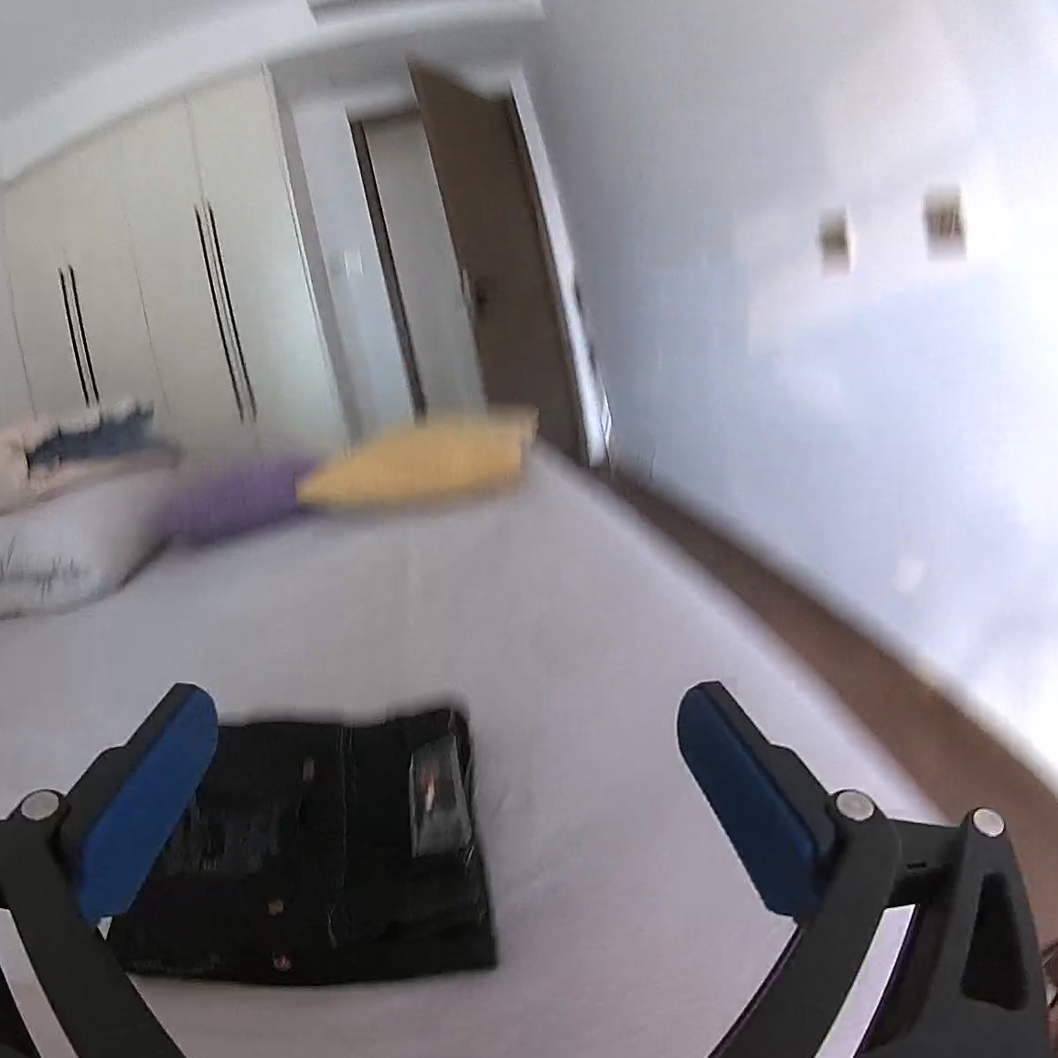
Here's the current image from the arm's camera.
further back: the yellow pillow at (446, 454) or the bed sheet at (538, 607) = the yellow pillow
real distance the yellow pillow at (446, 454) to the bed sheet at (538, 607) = 494 millimetres
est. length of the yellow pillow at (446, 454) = 439 millimetres
